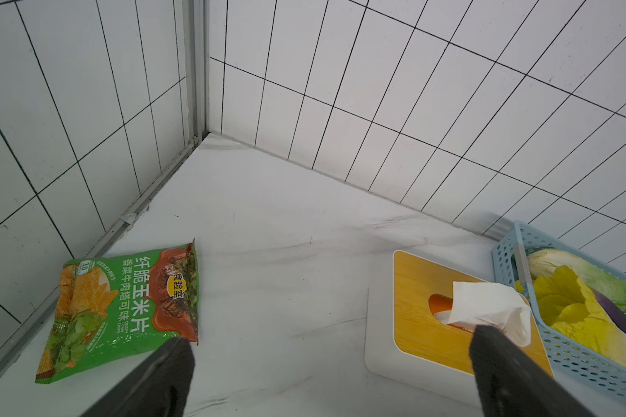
The axial distance from the jaws to the slotted yellow wooden lid is 5.9 inches.
The left/right gap between the gripper fingers and the slotted yellow wooden lid measures 5.5 inches right.
Aligning the TCP with the green snack bag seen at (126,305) requires a shift to the left.
The forward offset of the green snack bag from the gripper's fingertips along the approach axis is 6.2 inches.
